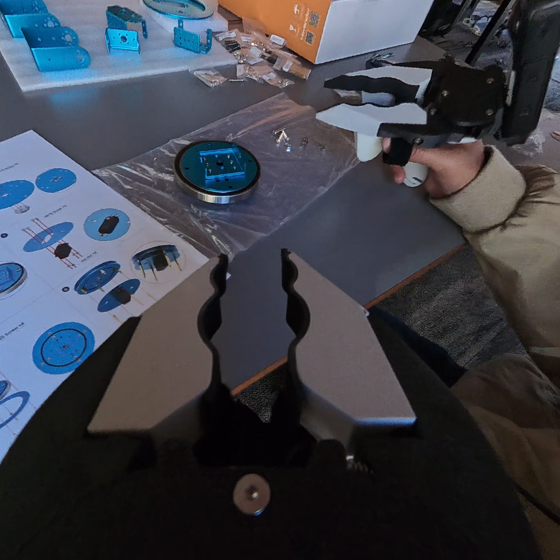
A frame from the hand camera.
1. Estimate the true distance between pixel (217, 231) and pixel (382, 189). (in inches) Number only.
8.6
2. In three-dimensional space, how far apart are pixel (9, 38) and pixel (253, 248)? (in inches) Number only.
18.9
3. How far from the camera would you say pixel (455, 320) is? (in inches) Number only.
50.8
4. Based on this photo, what's the distance between pixel (66, 512) and pixel (253, 458)? (in inches) Number only.
8.4
5. Next: pixel (382, 189) or pixel (217, 231), which is closer to the camera?
pixel (217, 231)
6. Depth estimate for pixel (253, 458), please. (in inches) Number only.
9.1
7. Hey, which is nearer the camera, pixel (66, 512) or pixel (9, 38)?
pixel (66, 512)
